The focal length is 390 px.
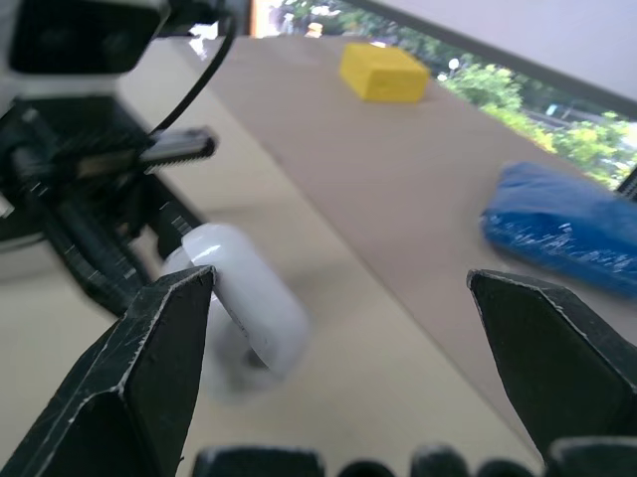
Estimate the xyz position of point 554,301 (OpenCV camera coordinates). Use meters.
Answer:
(0.044, 0.012, 0.073)

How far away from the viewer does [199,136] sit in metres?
0.177

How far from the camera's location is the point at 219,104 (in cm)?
44.6

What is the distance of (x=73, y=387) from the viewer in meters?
0.058

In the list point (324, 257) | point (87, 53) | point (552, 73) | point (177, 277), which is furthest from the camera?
point (552, 73)

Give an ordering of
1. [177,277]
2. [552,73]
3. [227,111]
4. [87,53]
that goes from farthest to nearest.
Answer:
[552,73] → [227,111] → [87,53] → [177,277]

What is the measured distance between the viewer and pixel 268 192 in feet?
1.156

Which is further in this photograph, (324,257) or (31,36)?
(324,257)

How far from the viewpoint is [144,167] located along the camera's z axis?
15.5 centimetres

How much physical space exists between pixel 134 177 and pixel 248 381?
3.81 inches

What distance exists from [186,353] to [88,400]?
2.4cm

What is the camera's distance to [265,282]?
0.345 feet

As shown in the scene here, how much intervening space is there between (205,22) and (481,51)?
846mm

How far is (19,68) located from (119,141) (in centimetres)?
3.5

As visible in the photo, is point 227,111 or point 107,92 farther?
point 227,111

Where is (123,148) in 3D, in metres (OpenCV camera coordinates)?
(-0.072, -0.033, 0.141)

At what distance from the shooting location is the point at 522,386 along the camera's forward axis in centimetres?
8.1

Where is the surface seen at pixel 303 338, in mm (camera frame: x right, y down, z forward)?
(-5, 27, 105)

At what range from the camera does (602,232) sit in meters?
0.317

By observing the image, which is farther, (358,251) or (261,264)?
(358,251)

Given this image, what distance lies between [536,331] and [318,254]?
0.235 m

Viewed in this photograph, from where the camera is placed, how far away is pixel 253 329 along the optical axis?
10.1cm

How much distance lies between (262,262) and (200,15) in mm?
109
